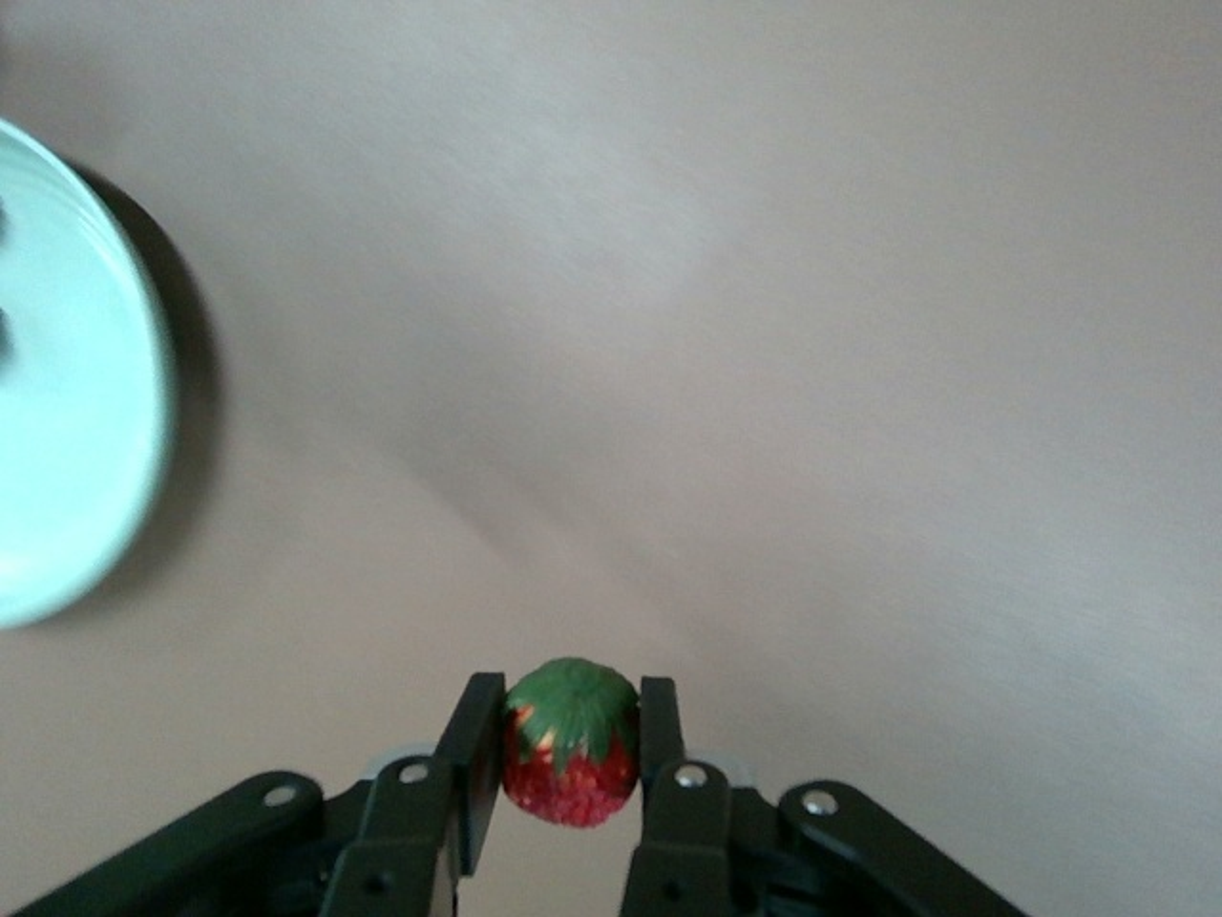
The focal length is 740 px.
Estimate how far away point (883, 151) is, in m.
0.24
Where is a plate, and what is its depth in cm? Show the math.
Location: (67, 383)
Endpoints: (85, 186), (85, 591)
Size in pixels = 591 - 186 = 405 px
Actual size ≈ 15.1 cm
Depth = focal length * actual size / size in pixels = 740 * 15.1 / 405 = 27.6 cm
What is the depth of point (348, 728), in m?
0.30
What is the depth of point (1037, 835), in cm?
25.5
